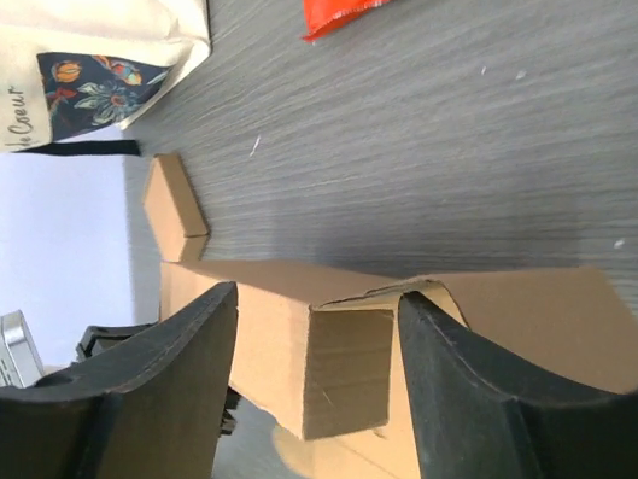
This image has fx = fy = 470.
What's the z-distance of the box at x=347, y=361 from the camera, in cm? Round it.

~17 cm

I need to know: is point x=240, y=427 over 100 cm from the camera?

no

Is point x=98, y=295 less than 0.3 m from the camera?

no

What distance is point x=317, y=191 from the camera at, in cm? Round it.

~36 cm

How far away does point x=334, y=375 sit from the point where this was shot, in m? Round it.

~0.17 m

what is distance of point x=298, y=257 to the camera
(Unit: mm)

~385 mm

